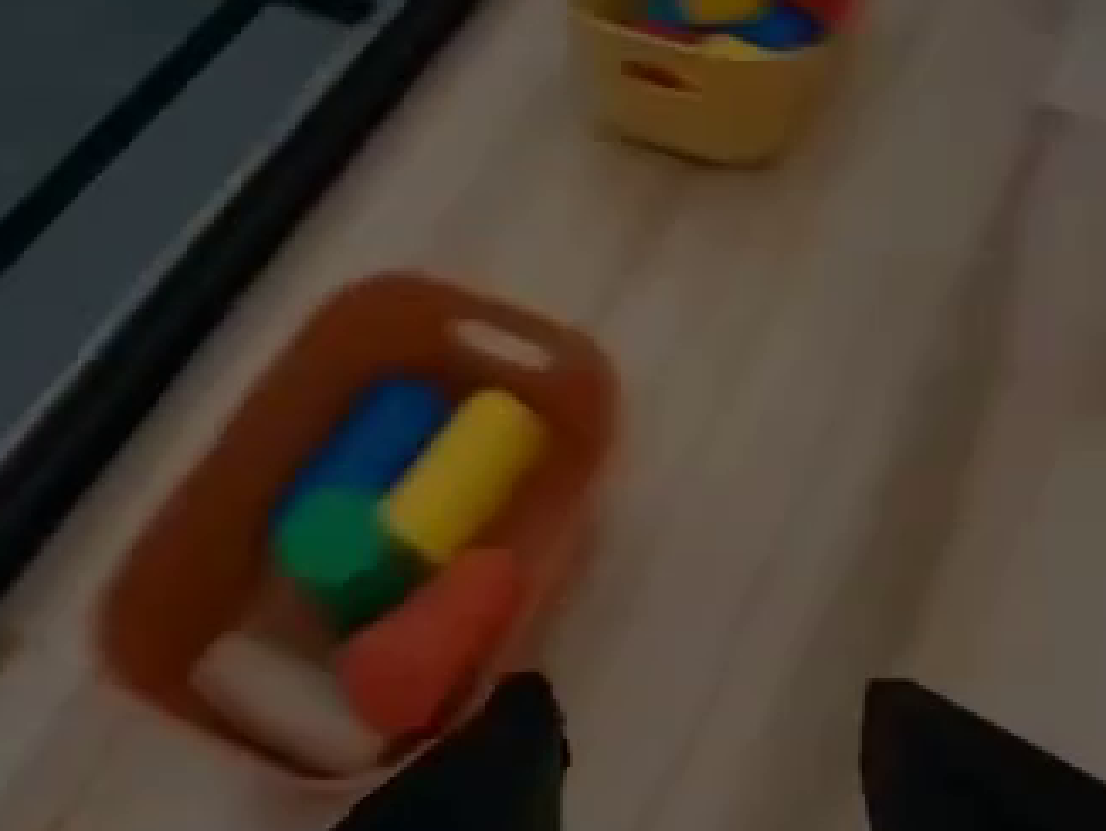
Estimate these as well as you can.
1. Which side edge of the image, right or left, would the green block at 337,554 reach first if pushed sideways along the shortest route out?
Options: right | left
left
2. For someone standing behind the camera and looking the same way, is the green block at 337,554 to their left or right?
Options: left | right
left
